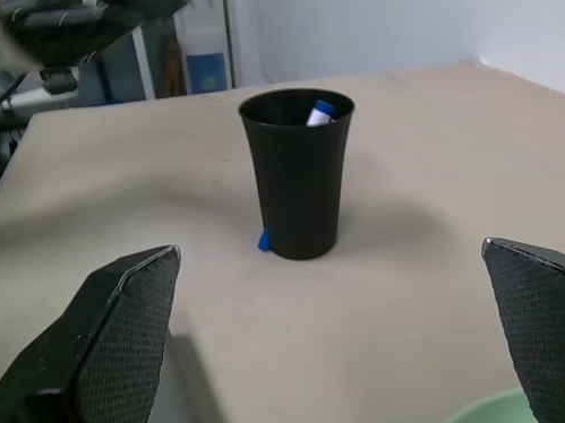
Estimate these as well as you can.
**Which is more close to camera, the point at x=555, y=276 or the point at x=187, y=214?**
Comparing how far the point at x=555, y=276 and the point at x=187, y=214 are from the camera, the nearer is the point at x=555, y=276.

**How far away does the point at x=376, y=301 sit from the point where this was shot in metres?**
Measured from the camera, the point at x=376, y=301 is 0.291 m away.

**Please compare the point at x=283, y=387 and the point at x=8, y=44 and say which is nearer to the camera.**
In the comparison between the point at x=283, y=387 and the point at x=8, y=44, the closer to the camera is the point at x=283, y=387.

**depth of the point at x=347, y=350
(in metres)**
The point at x=347, y=350 is at a depth of 0.258 m.

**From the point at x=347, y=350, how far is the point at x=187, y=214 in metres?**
The estimated distance from the point at x=187, y=214 to the point at x=347, y=350 is 0.206 m.

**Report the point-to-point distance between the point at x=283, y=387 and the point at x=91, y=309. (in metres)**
The distance separating the point at x=283, y=387 and the point at x=91, y=309 is roughly 0.191 m.

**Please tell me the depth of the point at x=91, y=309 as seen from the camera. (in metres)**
The camera sees the point at x=91, y=309 at a depth of 0.067 m.

